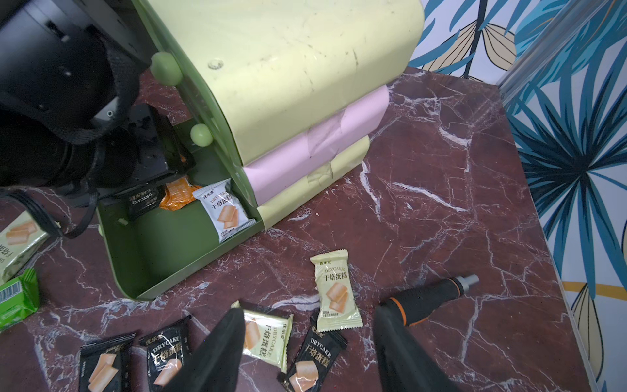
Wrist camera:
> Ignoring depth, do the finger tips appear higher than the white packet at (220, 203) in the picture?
No.
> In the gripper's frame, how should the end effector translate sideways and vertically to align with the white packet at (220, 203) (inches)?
Left: 5.0 inches and down: 2.5 inches.
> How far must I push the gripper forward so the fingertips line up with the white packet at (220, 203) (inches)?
Approx. 8.2 inches.
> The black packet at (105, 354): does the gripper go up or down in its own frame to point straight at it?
Down.
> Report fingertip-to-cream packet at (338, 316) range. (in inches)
Approx. 7.8 inches.
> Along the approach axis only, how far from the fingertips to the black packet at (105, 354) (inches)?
Approx. 3.0 inches.
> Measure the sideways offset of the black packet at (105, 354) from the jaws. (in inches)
Left: 8.7 inches.
